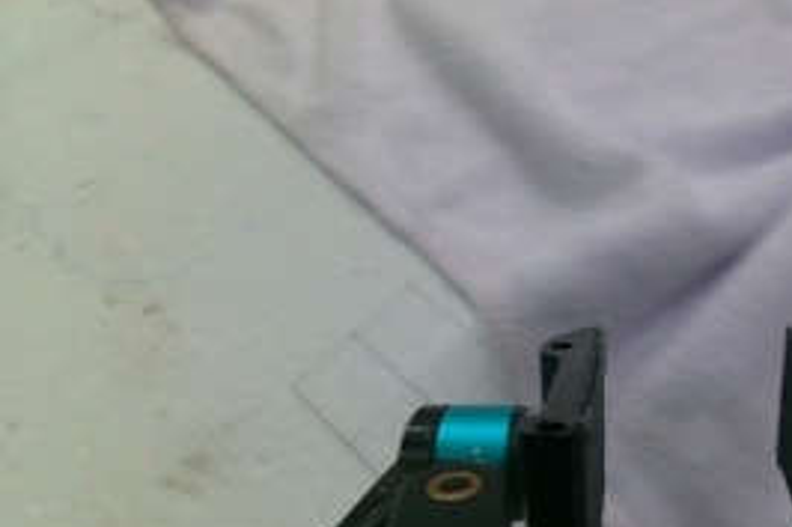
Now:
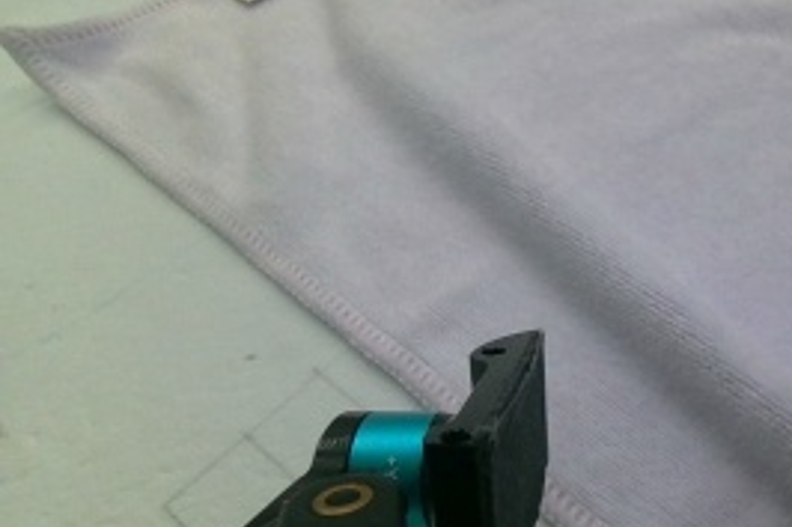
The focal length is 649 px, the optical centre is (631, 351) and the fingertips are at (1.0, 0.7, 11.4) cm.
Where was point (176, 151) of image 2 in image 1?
[263, 72]
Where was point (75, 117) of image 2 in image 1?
[193, 48]
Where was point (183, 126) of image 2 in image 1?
[269, 52]
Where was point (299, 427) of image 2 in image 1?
[396, 329]
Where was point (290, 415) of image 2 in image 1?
[388, 319]
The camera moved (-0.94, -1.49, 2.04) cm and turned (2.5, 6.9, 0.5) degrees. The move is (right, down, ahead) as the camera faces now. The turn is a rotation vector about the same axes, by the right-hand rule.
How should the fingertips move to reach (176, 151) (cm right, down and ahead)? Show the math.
Same point in image 1: (263, 72)
Lens distortion: too large to triangulate
Estimated depth ≈ 18.6 cm
Right of the camera ≈ -13.2 cm
Down from the camera ≈ -5.8 cm
From the fingertips = (right, down, depth) - fingertips = (-13.2, -5.8, 18.6) - (1.0, 0.7, 11.4) = (-14.2, -6.5, 7.2) cm
Would closing now pinch that exact spot? no
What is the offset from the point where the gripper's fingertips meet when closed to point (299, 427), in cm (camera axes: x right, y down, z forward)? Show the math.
Same point in image 1: (396, 329)
Lens distortion: small
Without the rotation = (396, 329) rotated by (-2.5, -6.9, -0.5) degrees = (303, 359)
Disparity in y = 359 - 427 = -68 px
Pixels from centre = 359 - 351 = 8 px
Depth = (focal length × move down - pixels from centre × move ahead) / disparity = (649 × (-1.49) - 8 × 2.04) / (-68) = (-967.01 - 16.32) / (-68) = -983.33 / (-68) = 14.5 cm
Right of the camera = (x - centre x) × depth / focal length = (299 - 631) × 14.5 / 649 = -7.4 cm
Down from the camera = (y - centre y) × depth / focal length = (427 - 351) × 14.5 / 649 = 1.7 cm
From the fingertips = (right, down, depth) - fingertips = (-7.4, 1.7, 14.5) - (1.0, 0.7, 11.4) = (-8.4, 1.0, 3.1) cm
Would closing now pinch that exact spot? no
